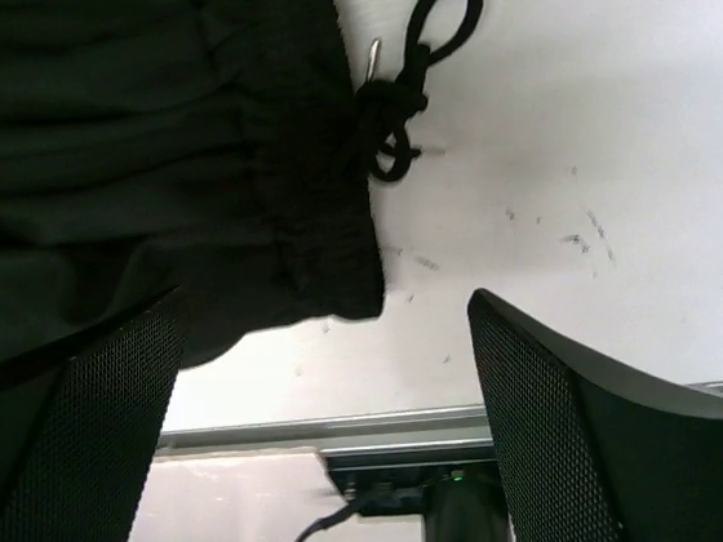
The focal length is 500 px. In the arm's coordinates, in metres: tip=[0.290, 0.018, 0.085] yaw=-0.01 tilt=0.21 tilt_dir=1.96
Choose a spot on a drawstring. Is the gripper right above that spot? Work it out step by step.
Drawstring: pixel (387, 103)
Spot straight below the gripper: (344, 196)
Offset right in the picture ~ 0.015 m
Offset up in the picture ~ 0.037 m
Picture right, in the arm's axes = (cos(yaw), sin(yaw)) = (cos(-0.01), sin(-0.01)) = (1.000, -0.010)
Picture up, in the arm's axes = (-sin(yaw), cos(yaw)) = (0.010, 1.000)
Move = offset right * picture right + offset up * picture up = 0.015 * (1.000, -0.010) + 0.037 * (0.010, 1.000) = (0.015, 0.037) m
Target = tip + move = (0.290, 0.018) + (0.015, 0.037) = (0.305, 0.055) m
Distance to move = sqrt(0.015**2 + 0.037**2) = 0.040 m
Lined up (within 0.02 m)? 0.040 >= 0.02, so no
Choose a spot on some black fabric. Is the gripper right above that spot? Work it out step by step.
Black fabric: pixel (146, 109)
Spot straight below the gripper: (344, 196)
Offset right in the picture ~ -0.065 m
Offset up in the picture ~ 0.036 m
Picture right, in the arm's axes = (cos(yaw), sin(yaw)) = (cos(-0.01), sin(-0.01)) = (1.000, -0.010)
Picture up, in the arm's axes = (-sin(yaw), cos(yaw)) = (0.010, 1.000)
Move = offset right * picture right + offset up * picture up = -0.065 * (1.000, -0.010) + 0.036 * (0.010, 1.000) = (-0.065, 0.037) m
Target = tip + move = (0.290, 0.018) + (-0.065, 0.037) = (0.225, 0.055) m
Distance to move = sqrt((-0.065)**2 + 0.037**2) = 0.075 m
Lined up (within 0.02 m)? 0.075 >= 0.02, so no
